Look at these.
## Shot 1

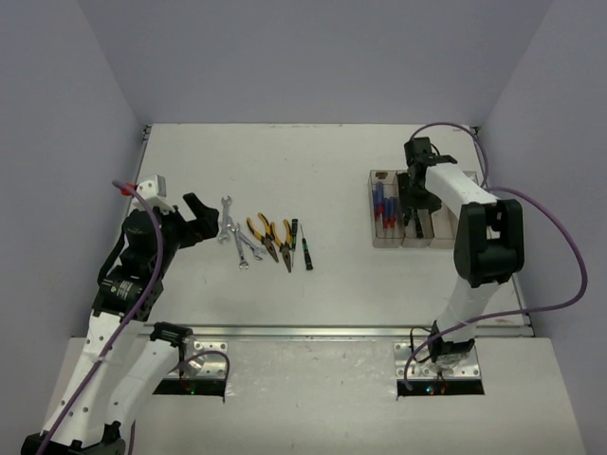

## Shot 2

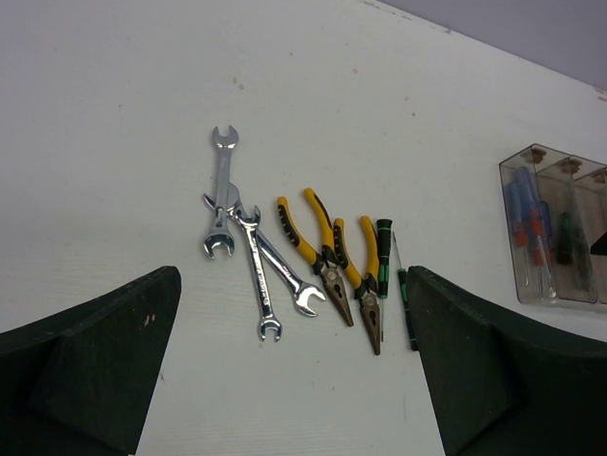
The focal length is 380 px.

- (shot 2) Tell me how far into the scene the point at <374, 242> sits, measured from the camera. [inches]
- Around 17.9in.
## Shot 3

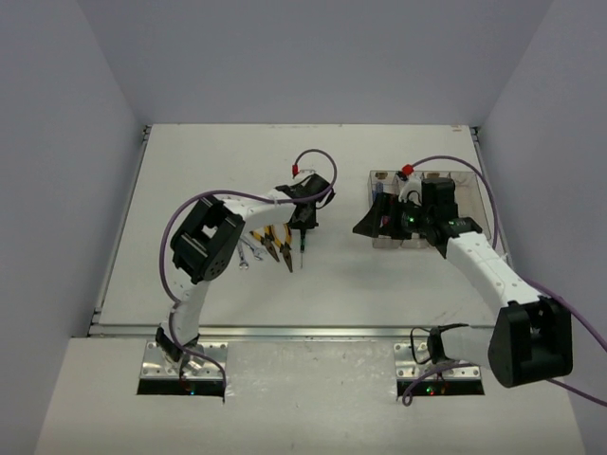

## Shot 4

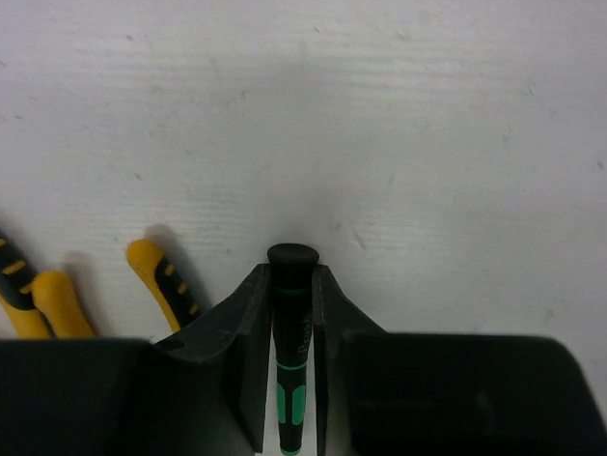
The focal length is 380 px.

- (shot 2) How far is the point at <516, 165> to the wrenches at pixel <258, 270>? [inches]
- approx 17.7in
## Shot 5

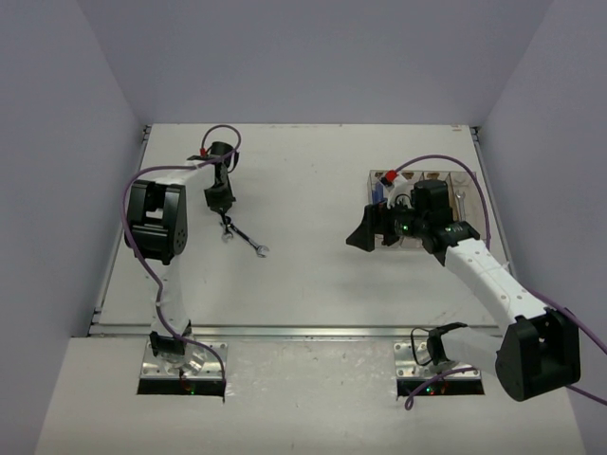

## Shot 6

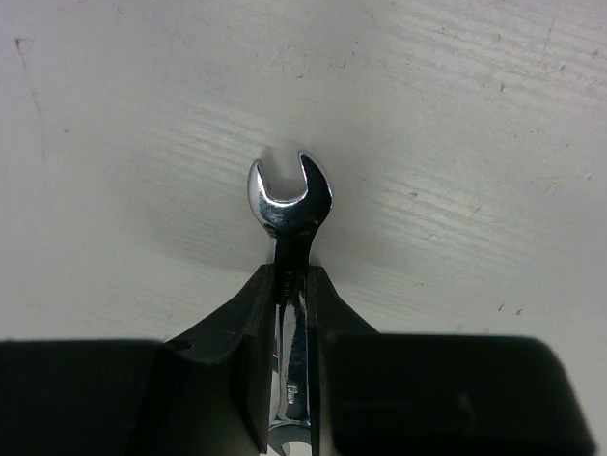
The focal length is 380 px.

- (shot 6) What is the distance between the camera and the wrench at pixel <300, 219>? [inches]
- Somewhere near 5.2in.
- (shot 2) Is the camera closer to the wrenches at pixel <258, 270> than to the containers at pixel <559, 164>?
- yes
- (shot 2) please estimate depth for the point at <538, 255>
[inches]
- 21.4in or so.
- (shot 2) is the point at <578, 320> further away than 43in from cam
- no
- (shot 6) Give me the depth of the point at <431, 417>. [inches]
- 1.1in from the camera.
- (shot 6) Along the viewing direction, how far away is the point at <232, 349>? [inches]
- Somewhere near 2.6in.
